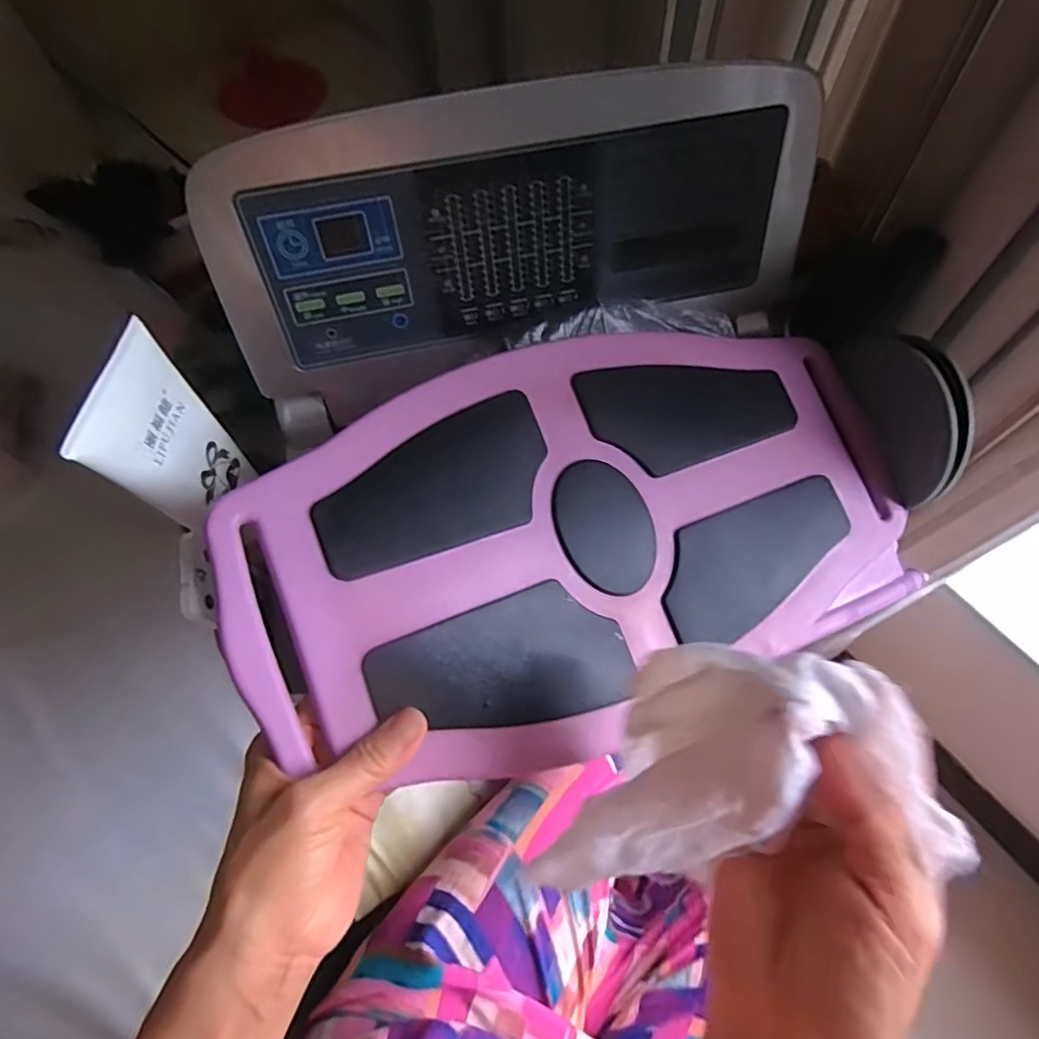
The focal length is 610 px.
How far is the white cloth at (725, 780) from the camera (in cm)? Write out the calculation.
Endpoints: (527, 865), (978, 854)
True size ≈ 17.4 cm
Apparent size = √((978 - 527)² + (865 - 854)²) = 451 px
Depth = focal length × true size / apparent size = 610 × 17.4 / 451 = 23.5 cm
